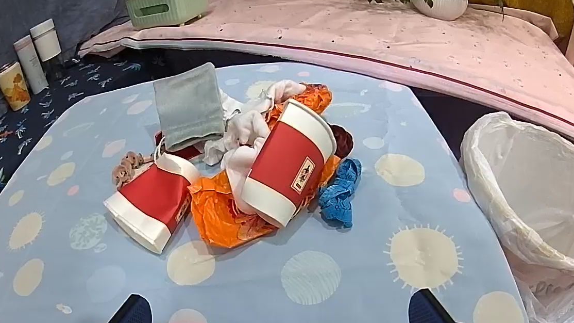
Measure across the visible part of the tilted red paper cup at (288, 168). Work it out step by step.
Physical span ≈ 9.1 cm
Opposite edges: (262, 218), (318, 114)
Apparent span = √((318 − 262)² + (218 − 114)²) = 118 px
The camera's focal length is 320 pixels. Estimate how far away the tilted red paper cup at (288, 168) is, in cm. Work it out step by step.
Depth = focal length × physical span ÷ apparent span = 320 × 9.1 ÷ 118 = 24.7 cm
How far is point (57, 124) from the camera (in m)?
0.51
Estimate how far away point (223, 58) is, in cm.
61.1
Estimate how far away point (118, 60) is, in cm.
78.1
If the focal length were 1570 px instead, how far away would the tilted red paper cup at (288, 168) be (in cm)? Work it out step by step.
Depth = focal length × physical span ÷ apparent span = 1570 × 9.1 ÷ 118 = 121.1 cm
